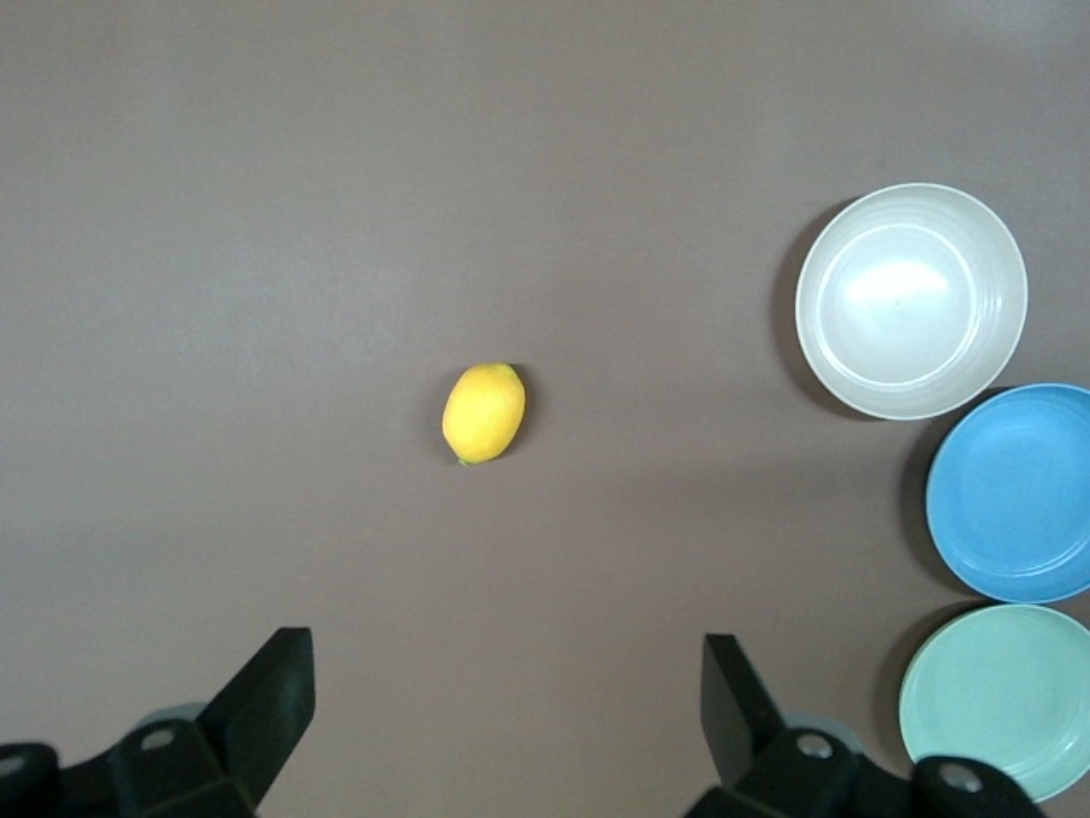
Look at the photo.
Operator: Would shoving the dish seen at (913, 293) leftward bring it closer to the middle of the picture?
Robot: yes
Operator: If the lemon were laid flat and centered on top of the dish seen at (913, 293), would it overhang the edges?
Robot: no
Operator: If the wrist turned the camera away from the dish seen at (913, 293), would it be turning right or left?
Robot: left
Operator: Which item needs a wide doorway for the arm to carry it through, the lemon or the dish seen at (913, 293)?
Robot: the dish
